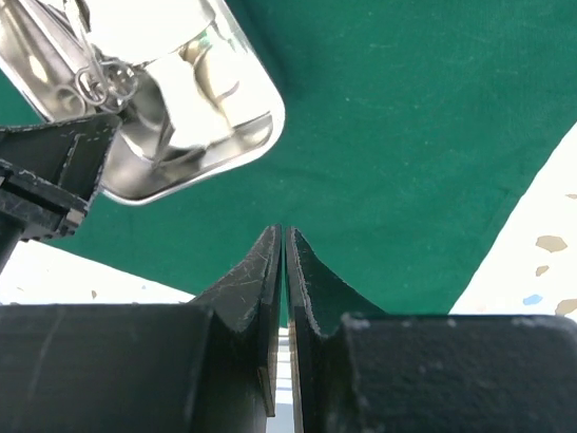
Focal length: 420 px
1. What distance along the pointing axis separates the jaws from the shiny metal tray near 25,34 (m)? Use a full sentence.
The along-axis distance from the fingertips to the shiny metal tray near 25,34 works out to 0.186m.
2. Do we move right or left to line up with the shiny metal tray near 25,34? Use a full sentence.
Relative to the gripper, the shiny metal tray near 25,34 is on the left.
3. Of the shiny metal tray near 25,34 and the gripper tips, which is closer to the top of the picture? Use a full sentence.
The shiny metal tray near 25,34 is nearer the top of the picture than the gripper tips.
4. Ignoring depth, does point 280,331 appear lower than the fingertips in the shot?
Yes.
